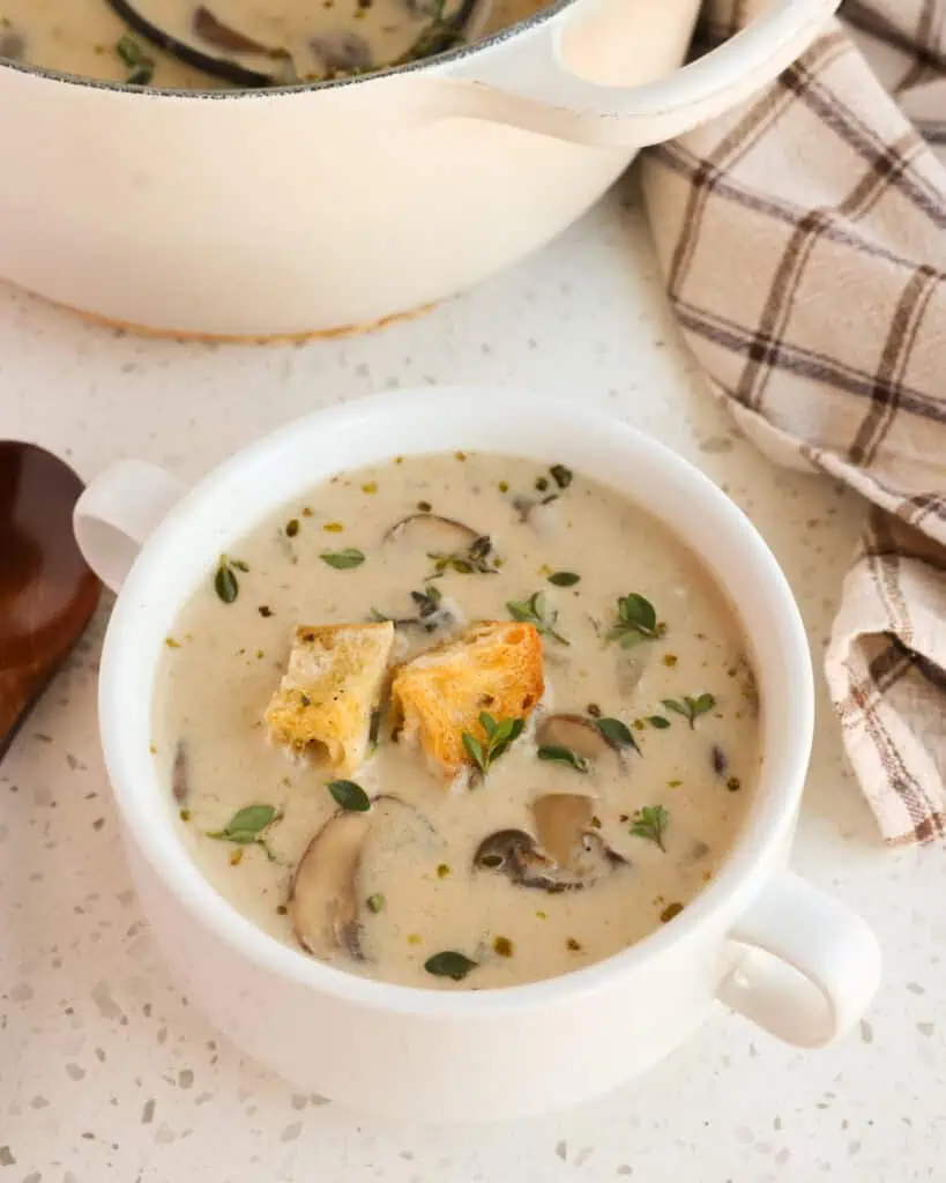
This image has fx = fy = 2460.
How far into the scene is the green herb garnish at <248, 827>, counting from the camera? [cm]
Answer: Approximately 42.2 cm.
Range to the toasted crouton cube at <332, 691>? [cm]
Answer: Approximately 42.3 cm.
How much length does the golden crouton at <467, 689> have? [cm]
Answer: Approximately 3.0 cm.
